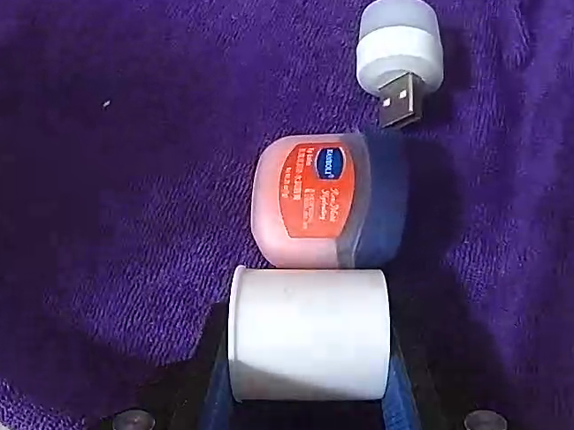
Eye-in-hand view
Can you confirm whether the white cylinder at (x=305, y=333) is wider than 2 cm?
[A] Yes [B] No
[A] Yes
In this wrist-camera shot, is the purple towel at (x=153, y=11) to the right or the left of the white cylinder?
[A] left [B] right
[A] left
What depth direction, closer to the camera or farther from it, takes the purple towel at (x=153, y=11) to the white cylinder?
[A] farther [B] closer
[B] closer
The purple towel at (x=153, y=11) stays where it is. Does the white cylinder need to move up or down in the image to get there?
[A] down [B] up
[B] up
